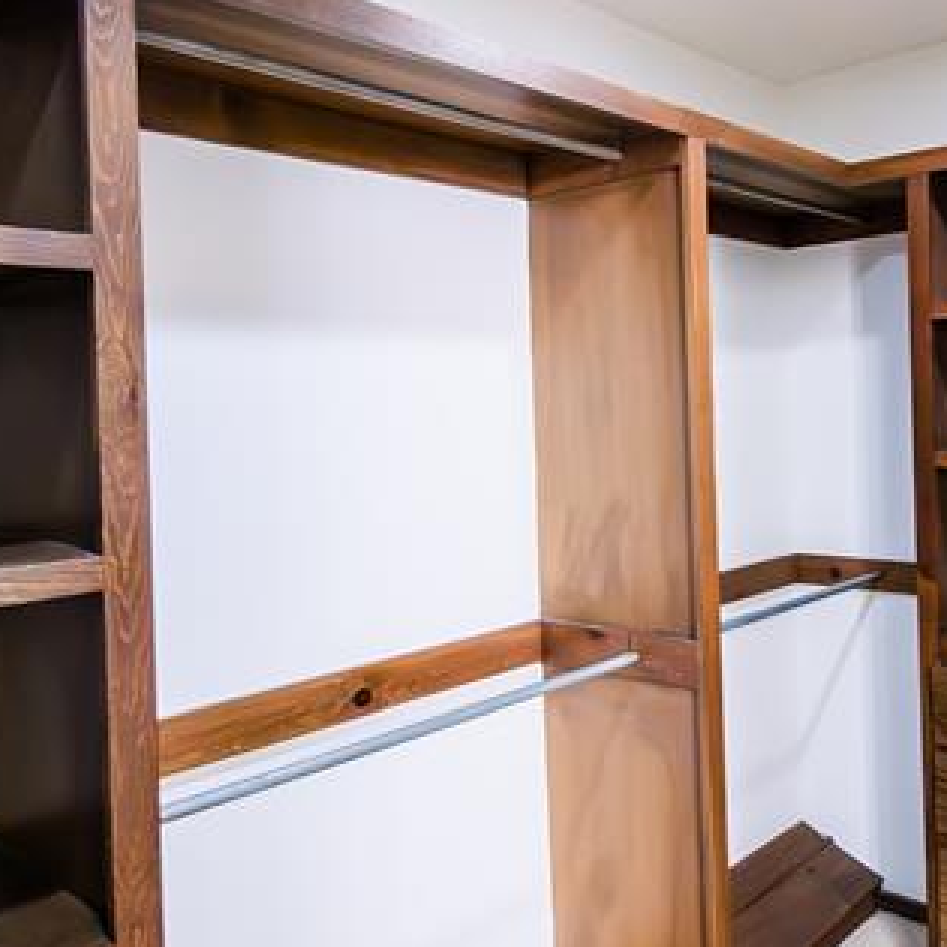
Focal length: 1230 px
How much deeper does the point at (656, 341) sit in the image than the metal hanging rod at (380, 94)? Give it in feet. It's 1.0 ft farther away.
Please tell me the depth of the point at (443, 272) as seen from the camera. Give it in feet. Roughly 7.5 ft.
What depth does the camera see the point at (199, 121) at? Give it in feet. It's roughly 6.3 ft from the lens.
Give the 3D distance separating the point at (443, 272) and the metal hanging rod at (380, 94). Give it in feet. About 1.4 ft apart.
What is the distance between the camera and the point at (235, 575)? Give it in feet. Around 6.4 ft.
